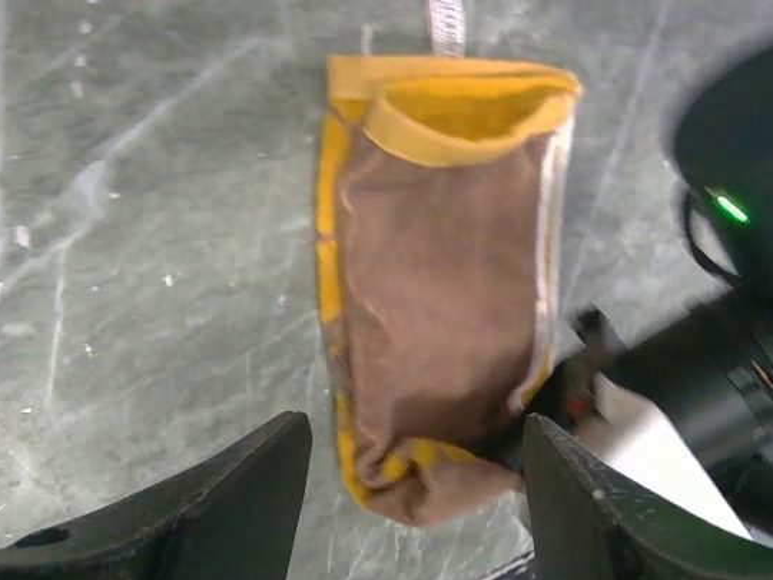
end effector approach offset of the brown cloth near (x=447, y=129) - 16.4 centimetres
